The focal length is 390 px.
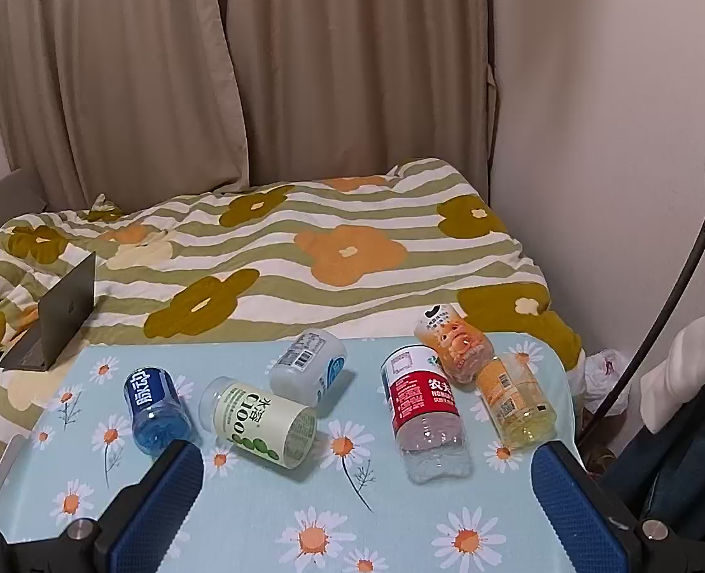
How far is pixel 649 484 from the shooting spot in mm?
242

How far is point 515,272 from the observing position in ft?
2.723

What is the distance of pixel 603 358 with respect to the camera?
752mm

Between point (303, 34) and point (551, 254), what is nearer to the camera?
point (551, 254)

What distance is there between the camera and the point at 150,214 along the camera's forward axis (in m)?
1.367

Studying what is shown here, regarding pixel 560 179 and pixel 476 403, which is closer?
pixel 476 403

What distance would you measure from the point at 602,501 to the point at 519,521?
0.278m

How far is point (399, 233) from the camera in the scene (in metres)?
1.091

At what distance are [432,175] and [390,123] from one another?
363 mm

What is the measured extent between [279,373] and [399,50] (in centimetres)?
143.1

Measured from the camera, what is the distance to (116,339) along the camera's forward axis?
0.827 meters

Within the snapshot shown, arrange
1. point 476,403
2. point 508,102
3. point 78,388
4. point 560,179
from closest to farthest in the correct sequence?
1. point 476,403
2. point 78,388
3. point 560,179
4. point 508,102

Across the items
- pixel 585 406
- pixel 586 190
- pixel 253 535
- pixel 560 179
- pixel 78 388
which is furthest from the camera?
pixel 560 179

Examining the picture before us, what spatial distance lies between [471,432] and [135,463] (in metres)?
0.370

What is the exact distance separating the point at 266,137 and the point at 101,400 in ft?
4.290

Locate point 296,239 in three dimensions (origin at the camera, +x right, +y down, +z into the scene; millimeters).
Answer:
(-151, -127, 1043)

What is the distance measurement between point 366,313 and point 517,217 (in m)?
0.847

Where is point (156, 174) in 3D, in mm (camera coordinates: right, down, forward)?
(-853, -511, 1521)

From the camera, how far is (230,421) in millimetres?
339

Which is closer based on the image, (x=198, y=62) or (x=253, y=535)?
(x=253, y=535)

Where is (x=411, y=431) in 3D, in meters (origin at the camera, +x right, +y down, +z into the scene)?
(0.053, 0.127, 0.326)

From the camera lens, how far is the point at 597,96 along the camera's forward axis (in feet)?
2.343

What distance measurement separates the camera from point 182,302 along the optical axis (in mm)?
931
